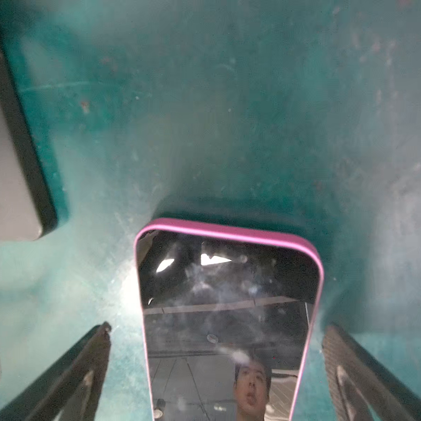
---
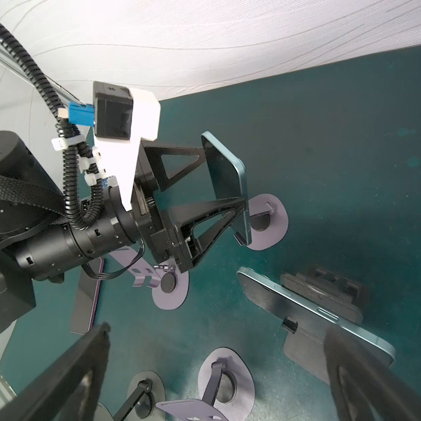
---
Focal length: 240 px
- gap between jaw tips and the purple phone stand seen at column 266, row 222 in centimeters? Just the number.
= 28.7
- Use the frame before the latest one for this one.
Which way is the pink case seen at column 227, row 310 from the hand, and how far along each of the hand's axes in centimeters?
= 0.6 to the right, 0.7 up, 0.7 forward
